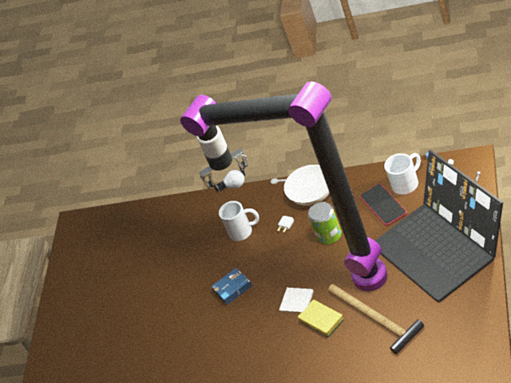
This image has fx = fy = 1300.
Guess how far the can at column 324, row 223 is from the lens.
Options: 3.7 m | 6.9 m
3.7 m
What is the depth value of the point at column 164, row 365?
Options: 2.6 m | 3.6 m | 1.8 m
3.6 m
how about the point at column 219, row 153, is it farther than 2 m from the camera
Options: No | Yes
Yes
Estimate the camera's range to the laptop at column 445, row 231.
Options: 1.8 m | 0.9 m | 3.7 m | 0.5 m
3.7 m
